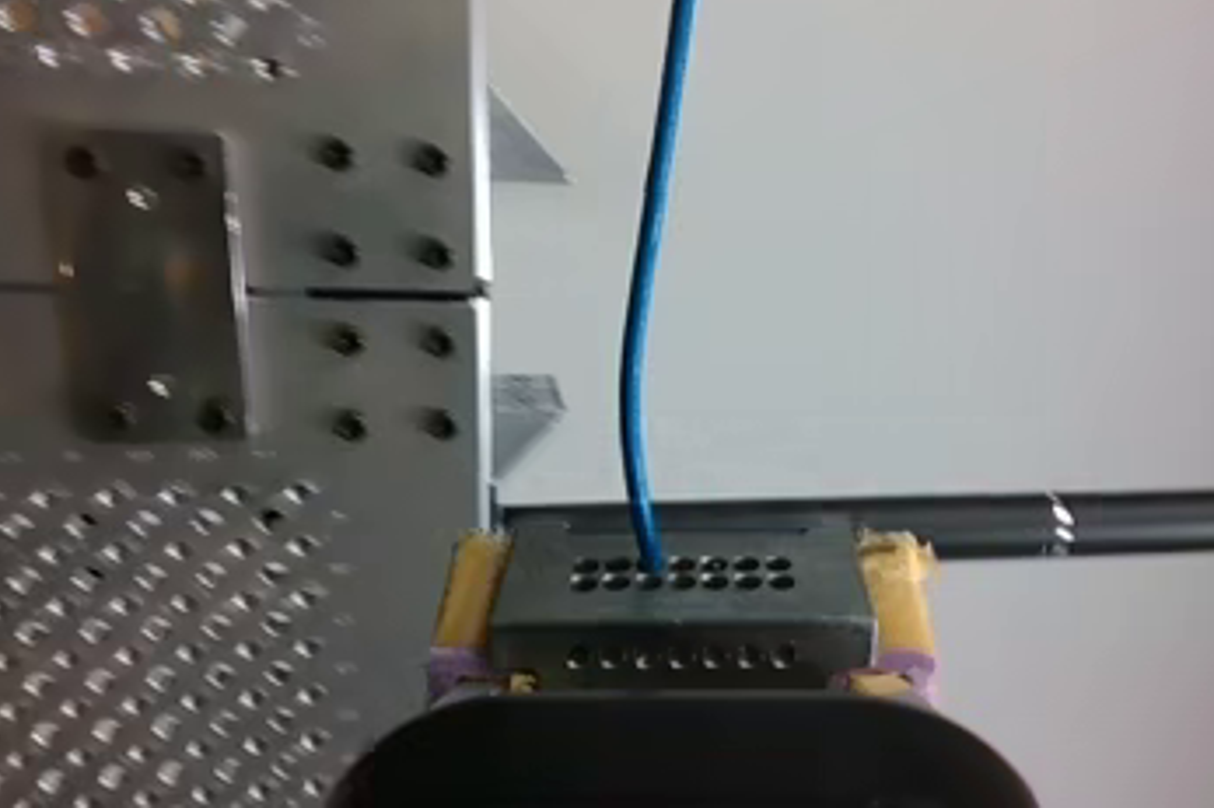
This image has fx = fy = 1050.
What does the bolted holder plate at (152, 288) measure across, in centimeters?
5.4 cm.

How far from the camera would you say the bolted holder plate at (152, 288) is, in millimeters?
334 mm.

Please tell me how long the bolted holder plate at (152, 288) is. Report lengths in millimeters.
97 mm.

